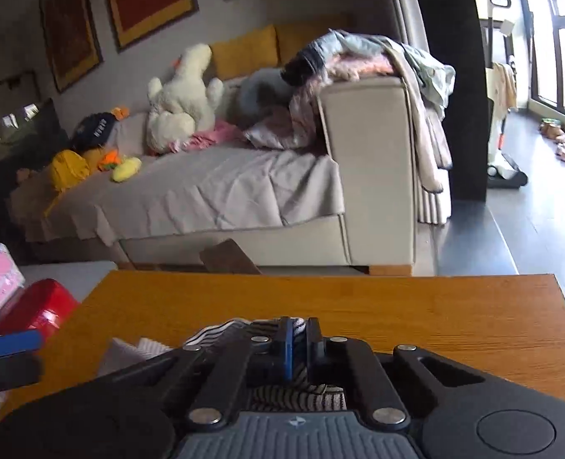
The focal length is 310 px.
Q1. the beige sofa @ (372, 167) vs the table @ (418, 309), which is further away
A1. the beige sofa

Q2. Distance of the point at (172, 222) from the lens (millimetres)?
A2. 1141 millimetres

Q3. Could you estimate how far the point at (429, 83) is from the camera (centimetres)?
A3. 85.3 centimetres

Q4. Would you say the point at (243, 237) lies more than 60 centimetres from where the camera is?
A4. yes

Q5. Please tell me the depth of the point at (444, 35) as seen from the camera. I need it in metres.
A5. 0.913 metres

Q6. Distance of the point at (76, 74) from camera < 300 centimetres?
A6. yes

